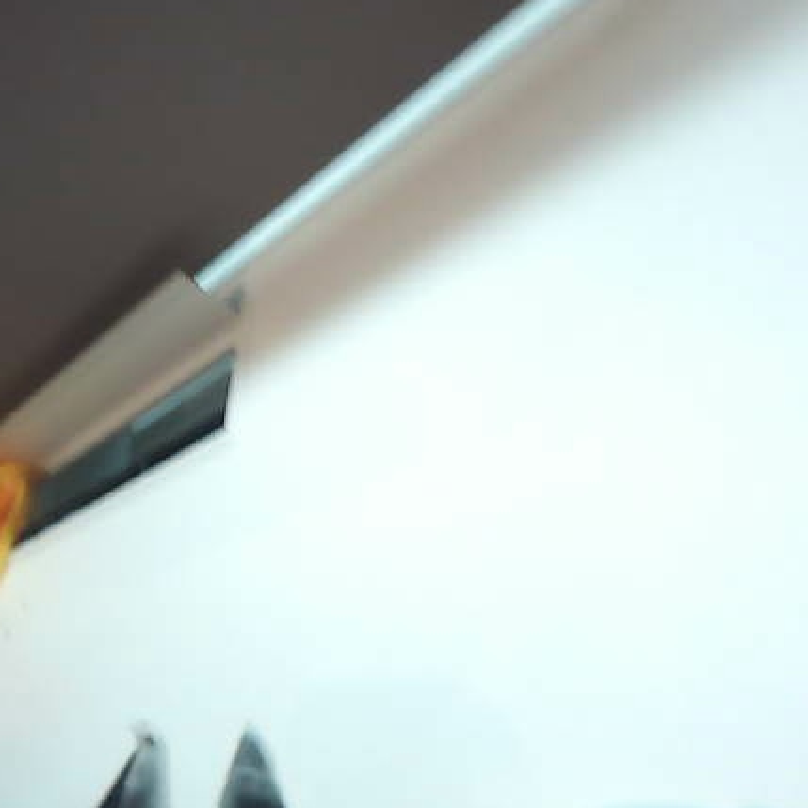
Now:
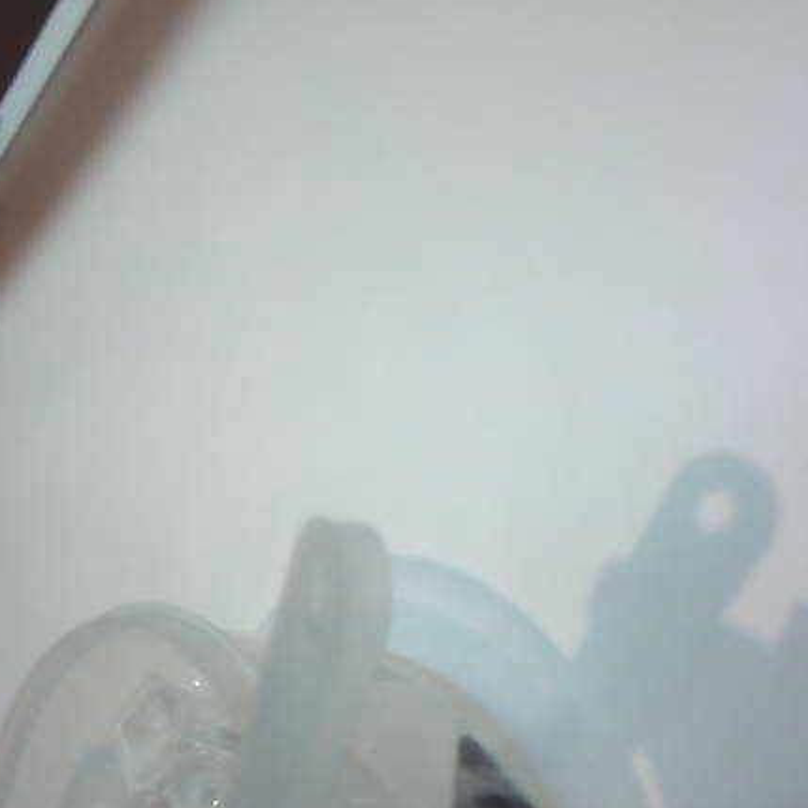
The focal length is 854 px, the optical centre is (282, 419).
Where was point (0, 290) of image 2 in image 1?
[243, 378]
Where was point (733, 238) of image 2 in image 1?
out of view
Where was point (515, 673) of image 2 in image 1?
out of view
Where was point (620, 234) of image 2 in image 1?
out of view
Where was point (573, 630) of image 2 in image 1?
out of view
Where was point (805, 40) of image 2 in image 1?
out of view
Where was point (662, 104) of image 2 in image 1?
out of view
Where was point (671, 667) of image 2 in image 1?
out of view
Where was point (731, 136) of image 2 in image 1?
out of view
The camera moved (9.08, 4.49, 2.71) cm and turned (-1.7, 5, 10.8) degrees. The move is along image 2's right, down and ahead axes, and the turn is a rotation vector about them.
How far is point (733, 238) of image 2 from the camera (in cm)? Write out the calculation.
Same point in image 1: out of view, so can't triangulate
Depth by eye ~ 17.2 cm
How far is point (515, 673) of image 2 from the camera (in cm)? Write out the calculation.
Same point in image 1: out of view, so can't triangulate
Depth by eye ~ 19.3 cm
